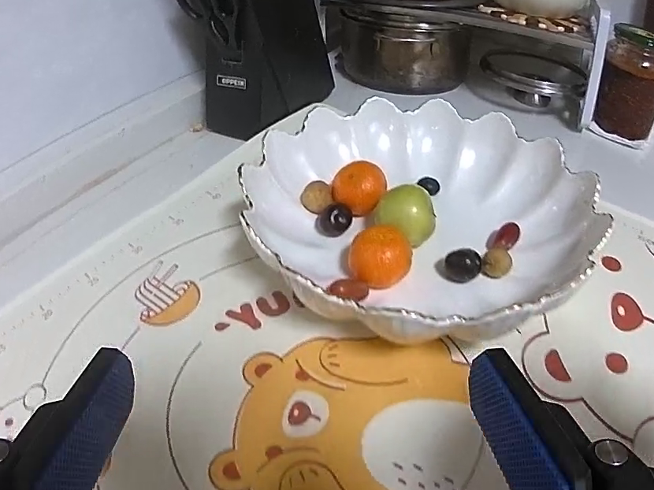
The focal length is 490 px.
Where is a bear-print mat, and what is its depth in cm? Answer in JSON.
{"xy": [226, 374], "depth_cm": 30.3}
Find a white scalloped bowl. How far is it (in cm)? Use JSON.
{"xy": [525, 175], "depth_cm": 41.0}
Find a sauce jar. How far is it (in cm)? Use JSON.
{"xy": [632, 82], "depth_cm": 49.2}
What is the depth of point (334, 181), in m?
0.409
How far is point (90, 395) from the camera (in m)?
0.092
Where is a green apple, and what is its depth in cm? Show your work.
Position in the image: (406, 215)
Edge pixels: (383, 197), (434, 228)
Apparent size = √((434 - 383)² + (228 - 197)²) = 60 px
Actual size ≈ 4.6 cm
Depth = focal length · actual size / apparent size = 490 · 4.6 / 60 = 37.6 cm
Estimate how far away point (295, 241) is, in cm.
37.9
